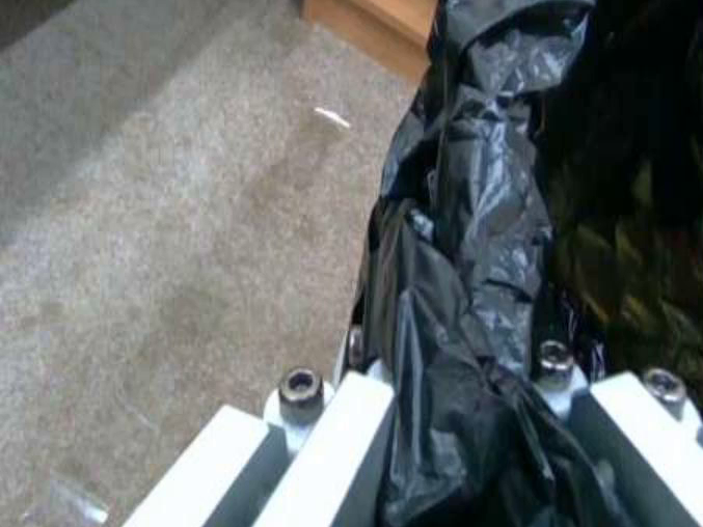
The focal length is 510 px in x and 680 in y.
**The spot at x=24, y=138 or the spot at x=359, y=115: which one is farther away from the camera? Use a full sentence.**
Ranking the spot at x=24, y=138 and the spot at x=359, y=115 by depth, the farther comes out as the spot at x=359, y=115.

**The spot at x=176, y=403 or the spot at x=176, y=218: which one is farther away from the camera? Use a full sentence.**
Ranking the spot at x=176, y=403 and the spot at x=176, y=218 by depth, the farther comes out as the spot at x=176, y=218.

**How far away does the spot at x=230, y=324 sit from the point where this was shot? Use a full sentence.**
The picture puts the spot at x=230, y=324 at a depth of 0.493 m.

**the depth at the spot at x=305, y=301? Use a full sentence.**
Measured from the camera, the spot at x=305, y=301 is 0.524 m away.

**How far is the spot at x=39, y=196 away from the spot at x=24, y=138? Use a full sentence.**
The segment joining the spot at x=39, y=196 and the spot at x=24, y=138 has a length of 0.064 m.

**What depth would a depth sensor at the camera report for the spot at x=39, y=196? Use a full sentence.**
The distance from the camera to the spot at x=39, y=196 comes out to 0.511 m.

